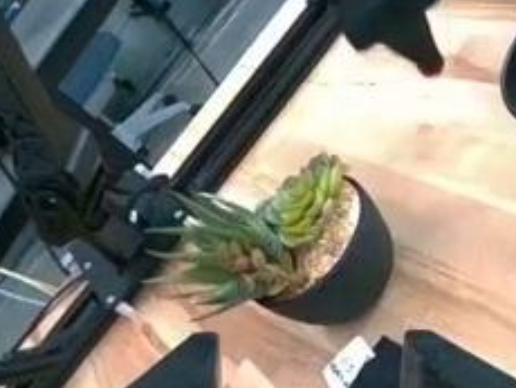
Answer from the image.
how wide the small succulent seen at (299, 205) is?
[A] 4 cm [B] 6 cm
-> [B] 6 cm
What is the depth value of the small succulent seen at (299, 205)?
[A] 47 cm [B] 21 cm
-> [A] 47 cm
